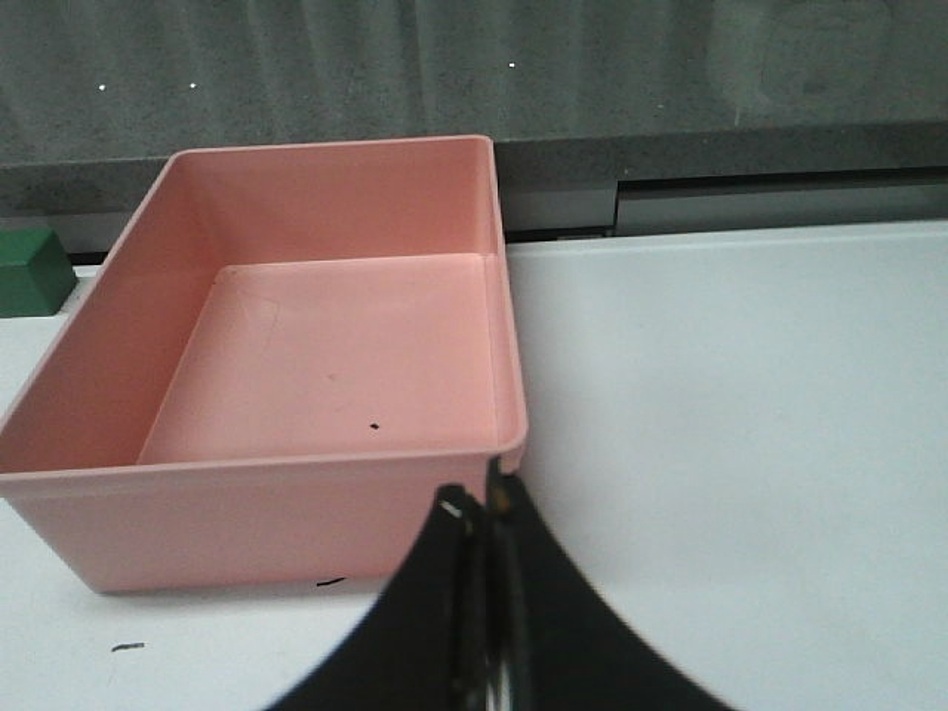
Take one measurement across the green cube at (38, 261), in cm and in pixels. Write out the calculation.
Actual size ~ 6.7 cm
Edge pixels: (38, 228), (38, 314)
Size in the image = 314 - 228 = 86 px
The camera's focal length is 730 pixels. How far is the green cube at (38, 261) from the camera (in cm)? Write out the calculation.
Distance = focal length * actual size / size in the image = 730 * 6.7 / 86 = 56.9 cm
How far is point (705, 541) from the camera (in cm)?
38.8
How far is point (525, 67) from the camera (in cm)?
66.8
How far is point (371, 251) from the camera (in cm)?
59.7
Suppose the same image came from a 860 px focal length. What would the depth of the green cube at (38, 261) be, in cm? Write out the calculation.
Distance = focal length * actual size / size in the image = 860 * 6.7 / 86 = 67.0 cm
